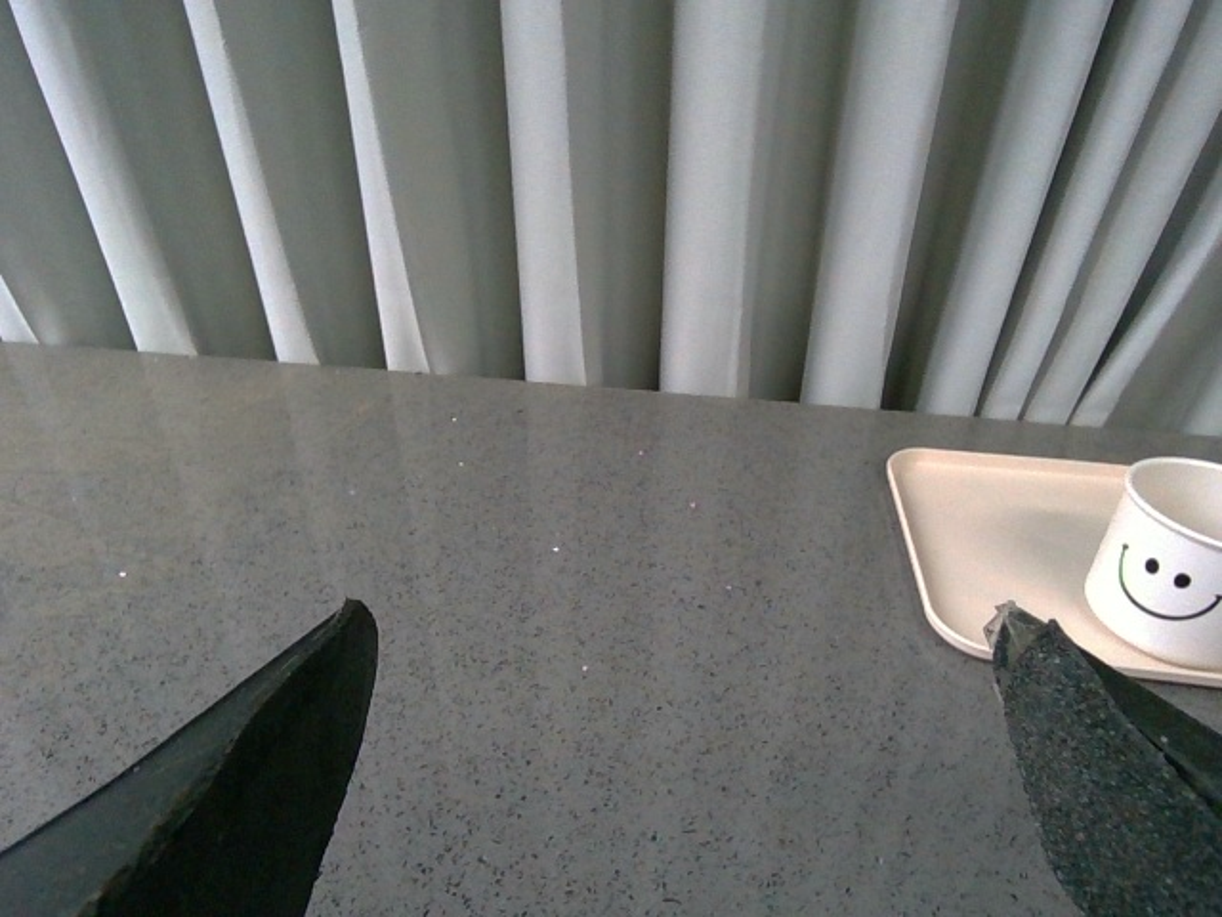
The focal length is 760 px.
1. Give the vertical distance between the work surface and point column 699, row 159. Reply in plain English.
Relative to the work surface, the height of point column 699, row 159 is 21.0 centimetres.
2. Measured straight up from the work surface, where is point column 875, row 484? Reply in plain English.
Point column 875, row 484 is 0.0 centimetres above the work surface.
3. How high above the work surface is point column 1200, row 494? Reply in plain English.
Point column 1200, row 494 is 7.2 centimetres above the work surface.
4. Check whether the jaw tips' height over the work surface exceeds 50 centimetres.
nope
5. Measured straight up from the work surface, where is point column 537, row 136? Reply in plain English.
Point column 537, row 136 is 22.5 centimetres above the work surface.
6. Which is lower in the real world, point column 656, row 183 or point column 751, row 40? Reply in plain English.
Of point column 656, row 183 and point column 751, row 40, point column 656, row 183 is lower.
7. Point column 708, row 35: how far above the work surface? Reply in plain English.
Relative to the work surface, the height of point column 708, row 35 is 29.5 centimetres.
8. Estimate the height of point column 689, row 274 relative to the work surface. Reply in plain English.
Relative to the work surface, the height of point column 689, row 274 is 11.6 centimetres.
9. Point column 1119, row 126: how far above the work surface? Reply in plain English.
Relative to the work surface, the height of point column 1119, row 126 is 24.5 centimetres.
